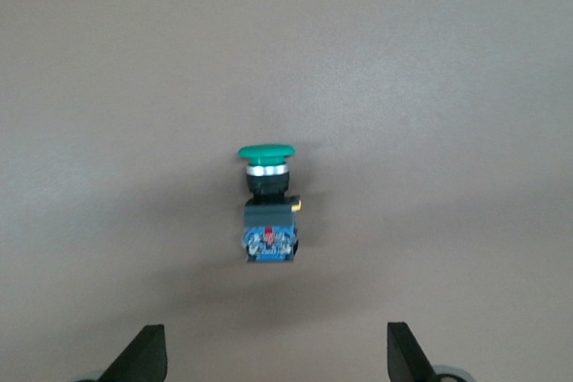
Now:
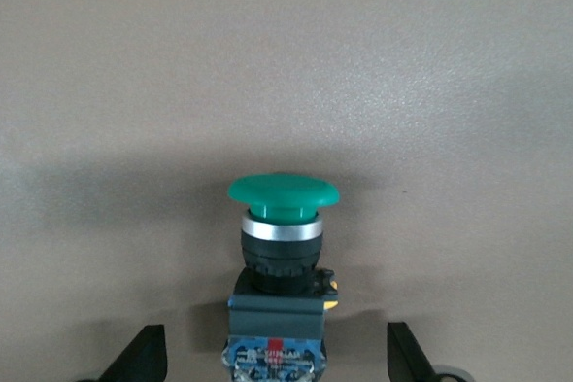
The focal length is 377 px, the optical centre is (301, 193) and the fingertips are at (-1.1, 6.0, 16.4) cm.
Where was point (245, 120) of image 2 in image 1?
[243, 116]
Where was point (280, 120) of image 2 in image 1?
[263, 114]
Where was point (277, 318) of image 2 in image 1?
[269, 216]
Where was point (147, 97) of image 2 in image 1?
[181, 100]
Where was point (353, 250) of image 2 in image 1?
[309, 183]
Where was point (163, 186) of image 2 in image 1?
[201, 157]
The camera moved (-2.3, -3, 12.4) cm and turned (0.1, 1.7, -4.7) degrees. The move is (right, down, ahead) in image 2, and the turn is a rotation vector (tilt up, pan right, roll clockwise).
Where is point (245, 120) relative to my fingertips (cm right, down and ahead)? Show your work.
Same point in image 1: (243, 116)
Lens distortion: small
Corrected for the turn = (243, 116) rotated by (-0.1, -1.7, 4.7) degrees = (238, 111)
Disparity in y = 111 − 120 = -9 px, too small to triangulate
Depth by eye ≈ 15.0 cm
Right of the camera = (x − centre x) × depth ÷ focal length = (245 − 301) × 15.0 ÷ 377 = -2.2 cm
Down from the camera = (y − centre y) × depth ÷ focal length = (120 − 193) × 15.0 ÷ 377 = -2.9 cm
From the fingertips = (right, down, depth) − fingertips = (-2.2, -2.9, 15.0) − (-1.1, 6.0, 16.4) = (-1.1, -8.9, -1.4) cm
Would the fingertips close on that exact spot? no
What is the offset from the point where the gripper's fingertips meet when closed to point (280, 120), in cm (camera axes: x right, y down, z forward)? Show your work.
Same point in image 1: (263, 114)
Lens distortion: small
Corrected for the turn = (263, 114) rotated by (-0.1, -1.7, 4.7) degrees = (258, 111)
Disparity in x = 258 − 280 = -22 px
Pixels from centre = 258 − 301 = -43 px
Depth = (focal length × move right − pixels from centre × move ahead) ÷ disparity = (377 × (-2.3) − (-43) × 12.4) ÷ (-22) = (-867.1 − (-533.2)) ÷ (-22) = -333.9 ÷ (-22) = 15.2 cm
Right of the camera = (x − centre x) × depth ÷ focal length = (280 − 301) × 15.2 ÷ 377 = -0.8 cm
Down from the camera = (y − centre y) × depth ÷ focal length = (120 − 193) × 15.2 ÷ 377 = -2.9 cm
From the fingertips = (right, down, depth) − fingertips = (-0.8, -2.9, 15.2) − (-1.1, 6.0, 16.4) = (0.3, -8.9, -1.2) cm
Would the fingertips close on that exact spot? no
